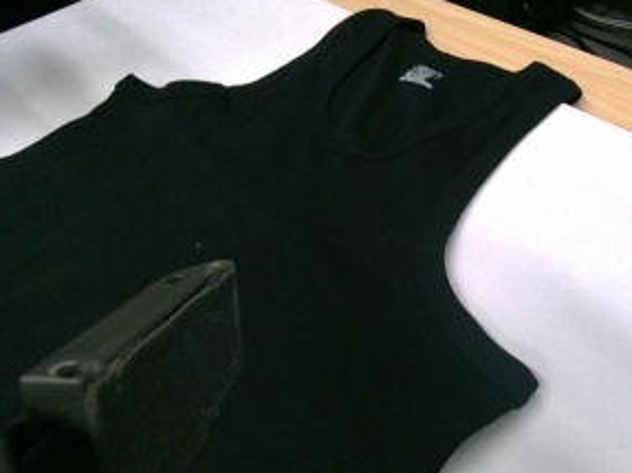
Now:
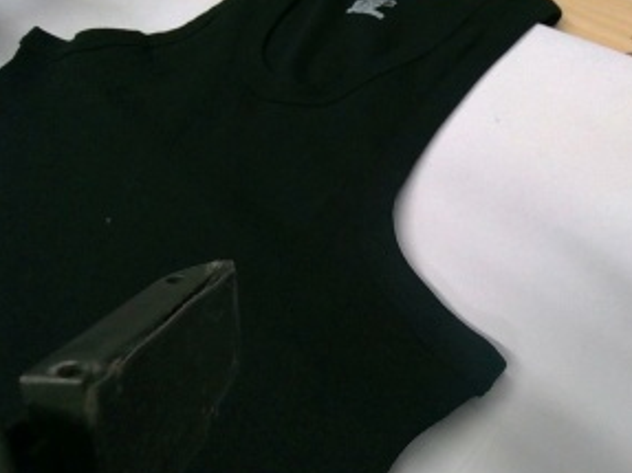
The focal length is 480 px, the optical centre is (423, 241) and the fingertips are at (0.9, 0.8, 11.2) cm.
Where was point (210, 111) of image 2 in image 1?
[283, 157]
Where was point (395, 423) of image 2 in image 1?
[447, 426]
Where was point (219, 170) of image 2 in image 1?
[294, 209]
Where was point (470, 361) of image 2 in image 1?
[508, 379]
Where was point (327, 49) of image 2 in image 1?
[383, 111]
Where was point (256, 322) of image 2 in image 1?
[329, 339]
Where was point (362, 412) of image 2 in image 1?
[419, 416]
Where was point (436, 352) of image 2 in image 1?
[480, 371]
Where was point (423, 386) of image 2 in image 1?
[470, 397]
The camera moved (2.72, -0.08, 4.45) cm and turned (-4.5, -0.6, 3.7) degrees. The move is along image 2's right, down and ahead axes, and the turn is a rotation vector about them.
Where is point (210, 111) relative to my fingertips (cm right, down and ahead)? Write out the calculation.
Match in image 1: (283, 157)
Lens distortion: small
Corrected for the turn = (283, 157) rotated by (4.5, 0.6, -3.7) degrees = (280, 127)
Parallax in x = 280 − 210 = 70 px
Pixels from centre = 280 − 423 = -143 px
Depth = (focal length × move right − pixels from centre × move ahead) ÷ parallax = (480 × 2.72 − (-143) × 4.45) ÷ 70 = (1305.6 − (-636.35)) ÷ 70 = 1941.95 ÷ 70 = 27.7 cm
Right of the camera ≈ -12.4 cm
Down from the camera ≈ -7.6 cm
Offset = (right, down, depth) − fingertips = (-12.4, -7.6, 27.7) − (0.9, 0.8, 11.2) = (-13.3, -8.4, 16.5) cm
Between the fingers? no
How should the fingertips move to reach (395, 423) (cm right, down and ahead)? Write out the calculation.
Match in image 1: (447, 426)
Lens distortion: small
Corrected for the turn = (447, 426) rotated by (4.5, 0.6, -3.7) degrees = (462, 382)
Parallax in x = 462 − 395 = 67 px
Pixels from centre = 462 − 423 = 39 px
Depth = (focal length × move right − pixels from centre × move ahead) ÷ parallax = (480 × 2.72 − 39 × 4.45) ÷ 67 = (1305.6 − 173.55) ÷ 67 = 1132.05 ÷ 67 = 16.9 cm
Right of the camera = (x − centre x) × depth ÷ focal length = (395 − 423) × 16.9 ÷ 480 = -1.0 cm
Down from the camera = (y − centre y) × depth ÷ focal length = (423 − 241) × 16.9 ÷ 480 = 6.4 cm
Offset = (right, down, depth) − fingertips = (-1.0, 6.4, 16.9) − (0.9, 0.8, 11.2) = (-1.9, 5.6, 5.7) cm
Between the fingers? no
